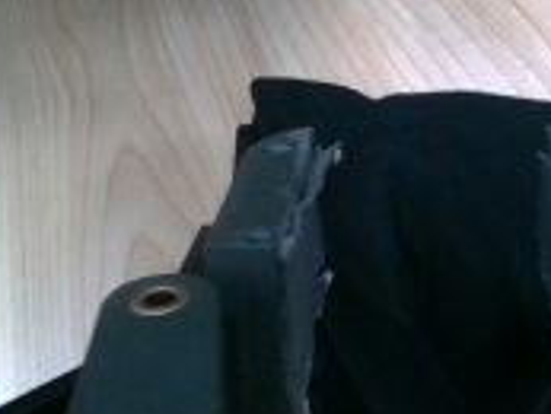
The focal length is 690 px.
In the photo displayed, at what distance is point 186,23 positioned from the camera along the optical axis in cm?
21.1

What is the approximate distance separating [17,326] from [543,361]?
0.404 feet

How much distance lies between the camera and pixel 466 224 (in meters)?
0.147

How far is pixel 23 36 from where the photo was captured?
0.224m

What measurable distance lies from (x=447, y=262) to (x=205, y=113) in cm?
8.4

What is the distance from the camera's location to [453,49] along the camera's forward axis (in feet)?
0.605

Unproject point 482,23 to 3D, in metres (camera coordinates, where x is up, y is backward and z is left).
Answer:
(0.052, -0.186, -0.058)

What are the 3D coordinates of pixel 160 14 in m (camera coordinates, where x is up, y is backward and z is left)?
(0.059, -0.215, 0.034)

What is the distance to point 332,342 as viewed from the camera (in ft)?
0.459

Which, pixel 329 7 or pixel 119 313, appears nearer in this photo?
pixel 119 313

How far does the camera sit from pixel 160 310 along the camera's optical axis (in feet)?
0.227

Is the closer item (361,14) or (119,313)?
(119,313)

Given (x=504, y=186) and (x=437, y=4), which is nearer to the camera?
(x=504, y=186)

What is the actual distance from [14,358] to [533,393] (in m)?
0.119

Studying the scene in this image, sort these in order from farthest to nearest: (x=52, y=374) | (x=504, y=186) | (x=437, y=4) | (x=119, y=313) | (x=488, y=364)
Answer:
(x=437, y=4) > (x=52, y=374) > (x=504, y=186) > (x=488, y=364) > (x=119, y=313)

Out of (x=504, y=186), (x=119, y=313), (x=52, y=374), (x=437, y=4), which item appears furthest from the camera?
(x=437, y=4)

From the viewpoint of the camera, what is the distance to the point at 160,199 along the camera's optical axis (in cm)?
18.6

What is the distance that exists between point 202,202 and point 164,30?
62 millimetres

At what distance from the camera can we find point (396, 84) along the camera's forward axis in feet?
0.603

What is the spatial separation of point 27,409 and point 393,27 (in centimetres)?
15.4

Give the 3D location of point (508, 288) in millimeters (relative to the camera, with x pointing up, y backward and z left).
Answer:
(-16, -133, -46)

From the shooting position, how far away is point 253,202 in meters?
0.080
